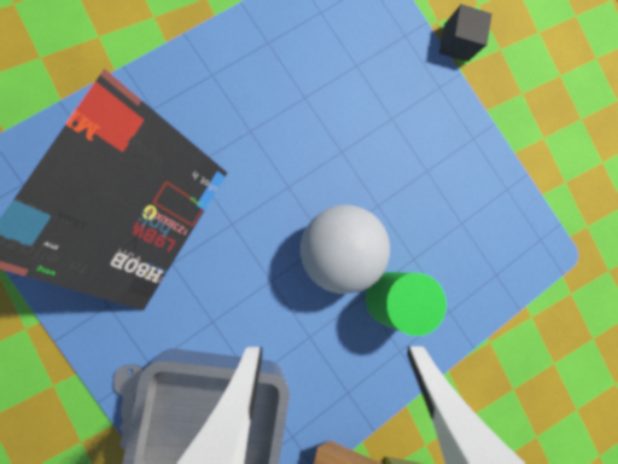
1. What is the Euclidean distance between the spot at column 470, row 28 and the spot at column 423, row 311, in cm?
approximately 20 cm
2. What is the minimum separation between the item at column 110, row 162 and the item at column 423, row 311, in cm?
approximately 13 cm
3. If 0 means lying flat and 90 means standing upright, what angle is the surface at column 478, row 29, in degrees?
approximately 0°
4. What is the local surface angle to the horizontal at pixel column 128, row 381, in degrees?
approximately 1°
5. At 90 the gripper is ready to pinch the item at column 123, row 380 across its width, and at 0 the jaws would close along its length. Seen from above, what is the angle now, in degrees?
approximately 87°
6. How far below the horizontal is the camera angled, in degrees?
approximately 80°
